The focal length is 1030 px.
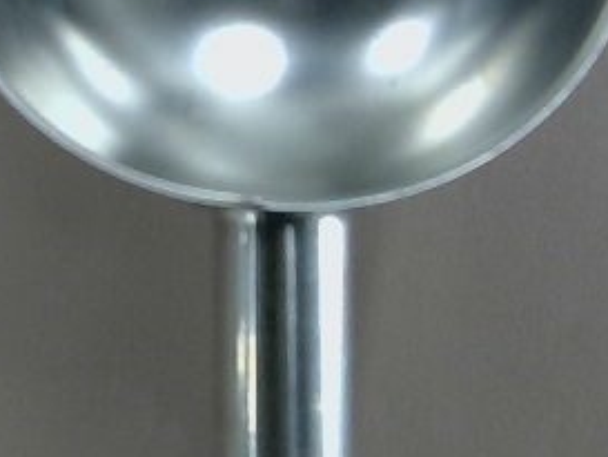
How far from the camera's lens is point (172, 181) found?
13.8 cm

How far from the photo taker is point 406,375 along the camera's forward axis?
0.779ft

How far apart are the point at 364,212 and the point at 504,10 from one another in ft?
0.28

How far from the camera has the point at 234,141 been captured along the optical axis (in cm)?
14.6

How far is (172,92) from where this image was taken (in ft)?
0.50

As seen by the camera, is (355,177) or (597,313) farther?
(597,313)

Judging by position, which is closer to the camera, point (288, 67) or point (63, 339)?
point (288, 67)

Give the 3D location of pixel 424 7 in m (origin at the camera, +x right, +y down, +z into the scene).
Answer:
(0.018, -0.034, 0.158)

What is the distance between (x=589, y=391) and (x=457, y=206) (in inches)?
1.94

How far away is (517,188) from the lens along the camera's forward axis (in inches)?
9.29

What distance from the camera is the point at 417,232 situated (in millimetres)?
235

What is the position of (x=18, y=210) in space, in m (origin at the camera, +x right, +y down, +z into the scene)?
(-0.064, -0.004, 0.229)

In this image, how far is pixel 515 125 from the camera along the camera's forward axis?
0.14 metres

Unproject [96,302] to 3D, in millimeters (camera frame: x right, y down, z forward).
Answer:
(-47, 17, 232)

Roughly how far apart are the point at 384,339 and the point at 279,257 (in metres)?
0.11

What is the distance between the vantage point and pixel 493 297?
237 millimetres

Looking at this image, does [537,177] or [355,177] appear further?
[537,177]

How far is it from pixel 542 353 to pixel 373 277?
4.0cm

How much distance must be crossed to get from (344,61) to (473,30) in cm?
2.0

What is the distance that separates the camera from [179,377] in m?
0.23
